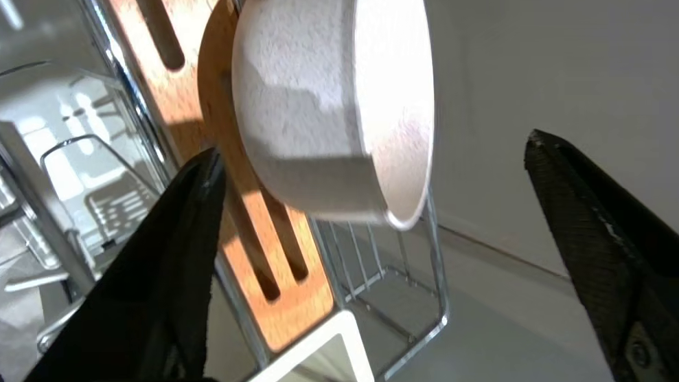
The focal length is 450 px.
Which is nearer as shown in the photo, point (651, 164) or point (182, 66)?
point (182, 66)

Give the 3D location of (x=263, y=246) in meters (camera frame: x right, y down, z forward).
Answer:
(-0.037, 0.026, 0.214)

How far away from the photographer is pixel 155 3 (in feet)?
0.530

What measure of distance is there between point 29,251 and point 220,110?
1.762 ft

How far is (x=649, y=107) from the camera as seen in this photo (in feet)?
0.749

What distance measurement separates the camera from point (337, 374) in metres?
0.274

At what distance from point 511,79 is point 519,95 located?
0.011 metres

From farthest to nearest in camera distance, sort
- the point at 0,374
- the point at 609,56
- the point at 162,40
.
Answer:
the point at 0,374
the point at 609,56
the point at 162,40

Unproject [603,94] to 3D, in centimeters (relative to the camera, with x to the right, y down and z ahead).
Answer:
(14.5, -5.3, 24.3)

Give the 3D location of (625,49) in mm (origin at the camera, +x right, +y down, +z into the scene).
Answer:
(146, -72, 223)

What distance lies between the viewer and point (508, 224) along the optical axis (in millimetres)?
358

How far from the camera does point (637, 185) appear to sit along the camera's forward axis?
255 mm

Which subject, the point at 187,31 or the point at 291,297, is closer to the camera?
the point at 187,31

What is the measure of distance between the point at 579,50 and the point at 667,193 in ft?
0.307

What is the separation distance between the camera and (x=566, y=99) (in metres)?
0.261

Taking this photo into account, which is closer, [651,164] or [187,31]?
[187,31]

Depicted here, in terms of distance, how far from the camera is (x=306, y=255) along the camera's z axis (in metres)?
0.228

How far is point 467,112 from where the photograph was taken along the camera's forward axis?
0.326m

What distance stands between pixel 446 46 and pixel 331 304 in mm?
192

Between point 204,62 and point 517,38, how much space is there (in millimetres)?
189

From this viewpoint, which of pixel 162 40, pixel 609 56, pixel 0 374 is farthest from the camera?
pixel 0 374

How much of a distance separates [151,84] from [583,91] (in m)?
0.227

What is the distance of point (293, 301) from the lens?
233 millimetres
